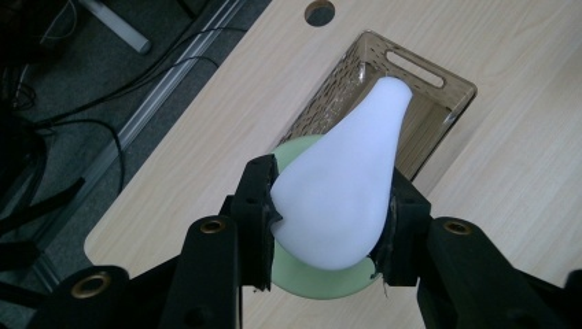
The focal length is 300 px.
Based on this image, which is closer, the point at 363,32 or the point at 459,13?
the point at 363,32

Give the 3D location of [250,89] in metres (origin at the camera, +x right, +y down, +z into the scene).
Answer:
(-0.065, -0.120, 0.475)

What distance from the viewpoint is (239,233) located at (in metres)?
0.078

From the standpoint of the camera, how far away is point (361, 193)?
0.084m

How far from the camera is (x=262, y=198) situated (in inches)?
3.18

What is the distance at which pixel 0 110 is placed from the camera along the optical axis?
1187 mm

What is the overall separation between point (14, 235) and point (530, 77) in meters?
1.791

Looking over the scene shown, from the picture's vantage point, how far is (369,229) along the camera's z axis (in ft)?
0.270

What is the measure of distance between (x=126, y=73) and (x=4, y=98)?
22.68 inches

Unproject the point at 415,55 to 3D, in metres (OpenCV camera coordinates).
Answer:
(0.146, -0.129, 0.349)

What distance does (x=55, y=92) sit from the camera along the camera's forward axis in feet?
4.451

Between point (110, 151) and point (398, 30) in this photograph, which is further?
point (110, 151)

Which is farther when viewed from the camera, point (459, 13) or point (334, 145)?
point (459, 13)

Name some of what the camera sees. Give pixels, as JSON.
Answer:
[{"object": "green bottle shoulder", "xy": [309, 278]}]

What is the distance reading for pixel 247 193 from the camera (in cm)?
8.3

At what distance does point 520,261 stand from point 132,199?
21.98 inches

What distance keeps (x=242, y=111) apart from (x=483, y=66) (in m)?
0.351

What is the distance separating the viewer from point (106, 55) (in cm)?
132.9
